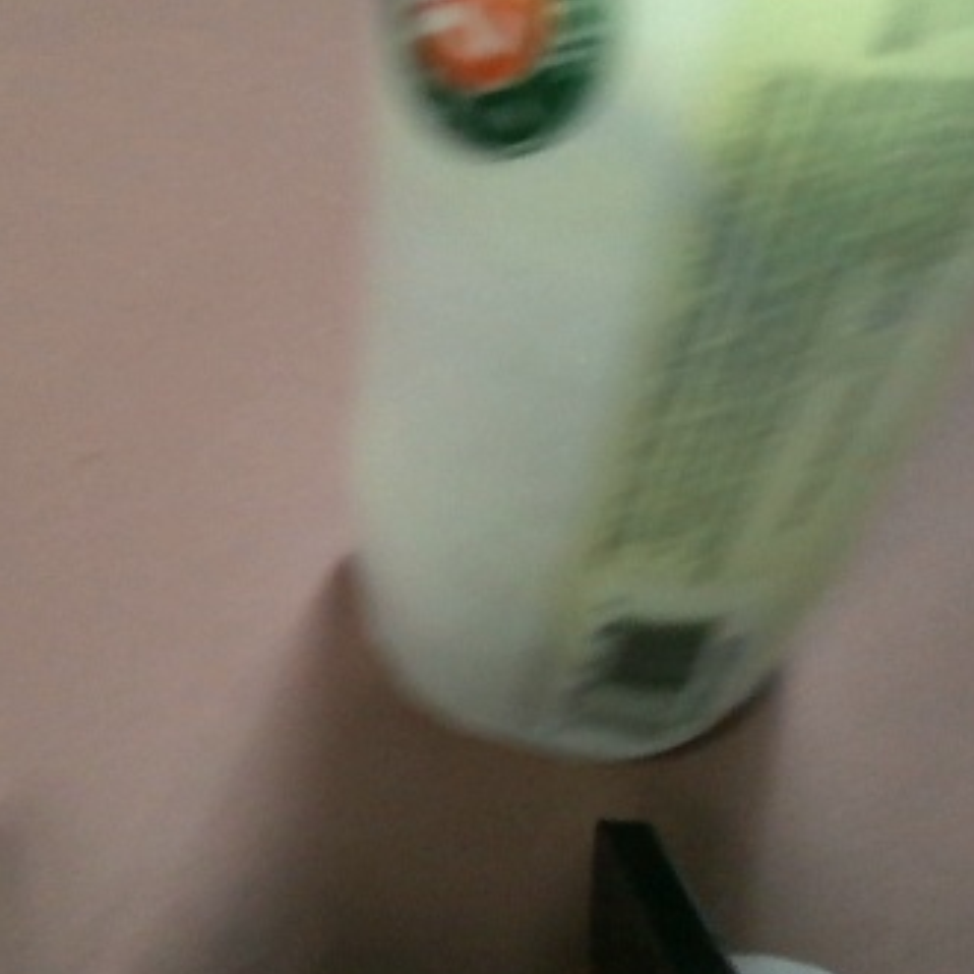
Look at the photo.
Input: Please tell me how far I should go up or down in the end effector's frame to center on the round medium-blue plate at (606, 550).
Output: I don't see any round medium-blue plate in this image.
Input: Alignment to the can at (647, 329), two components please: lateral and vertical.
Output: Go 4.0 centimetres right and 7.9 centimetres up.
